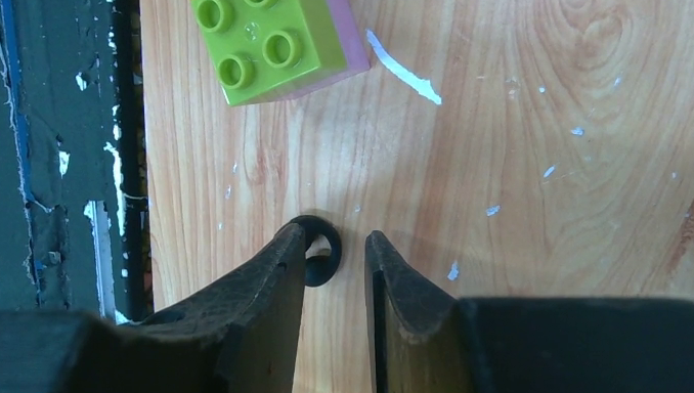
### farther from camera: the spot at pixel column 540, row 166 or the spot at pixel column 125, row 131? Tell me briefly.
The spot at pixel column 125, row 131, I'd say.

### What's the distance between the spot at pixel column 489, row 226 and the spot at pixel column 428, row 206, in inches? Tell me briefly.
Looks like 0.8 inches.

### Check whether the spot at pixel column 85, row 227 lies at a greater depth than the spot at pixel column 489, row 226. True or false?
true

